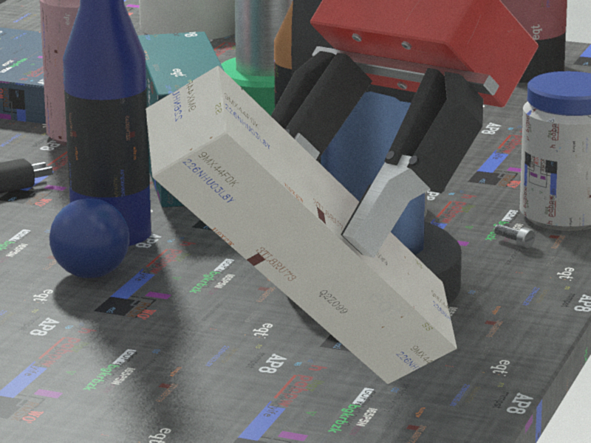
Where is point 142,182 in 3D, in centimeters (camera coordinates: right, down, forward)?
(-11.2, -2.9, 158.3)

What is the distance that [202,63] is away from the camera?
1701mm

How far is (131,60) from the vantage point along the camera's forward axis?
1543mm

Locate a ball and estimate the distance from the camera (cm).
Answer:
(89,238), 150.0 cm

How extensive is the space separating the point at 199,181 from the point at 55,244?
1.868 feet

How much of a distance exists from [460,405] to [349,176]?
19.1 cm

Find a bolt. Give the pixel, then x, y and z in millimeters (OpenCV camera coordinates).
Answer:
[520,235], at (164, 11, 1572)

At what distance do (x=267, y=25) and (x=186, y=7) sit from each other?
0.799 ft

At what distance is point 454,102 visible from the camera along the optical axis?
3.262 feet

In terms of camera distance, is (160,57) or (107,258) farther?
(160,57)

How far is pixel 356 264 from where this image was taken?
100.9 cm

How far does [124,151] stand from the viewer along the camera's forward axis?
1562 millimetres

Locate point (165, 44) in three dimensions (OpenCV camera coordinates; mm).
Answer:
(-106, -144, 1749)

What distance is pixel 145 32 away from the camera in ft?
6.89

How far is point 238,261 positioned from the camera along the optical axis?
1.56 m

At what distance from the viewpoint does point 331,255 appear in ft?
3.29

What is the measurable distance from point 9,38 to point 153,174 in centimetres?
104.7

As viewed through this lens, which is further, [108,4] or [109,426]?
[108,4]

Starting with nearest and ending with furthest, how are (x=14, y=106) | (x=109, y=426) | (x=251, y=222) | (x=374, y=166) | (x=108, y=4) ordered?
(x=251, y=222) → (x=109, y=426) → (x=374, y=166) → (x=108, y=4) → (x=14, y=106)
